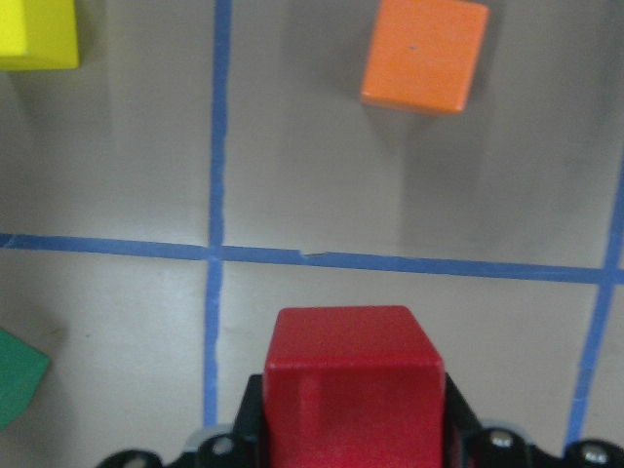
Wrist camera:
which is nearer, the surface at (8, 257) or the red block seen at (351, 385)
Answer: red block seen at (351, 385)
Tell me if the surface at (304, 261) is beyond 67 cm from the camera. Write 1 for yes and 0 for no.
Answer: 0
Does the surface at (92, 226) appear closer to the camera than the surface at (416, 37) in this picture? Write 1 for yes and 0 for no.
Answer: 0
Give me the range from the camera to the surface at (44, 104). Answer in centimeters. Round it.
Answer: 28
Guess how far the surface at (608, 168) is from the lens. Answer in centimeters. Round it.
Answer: 26
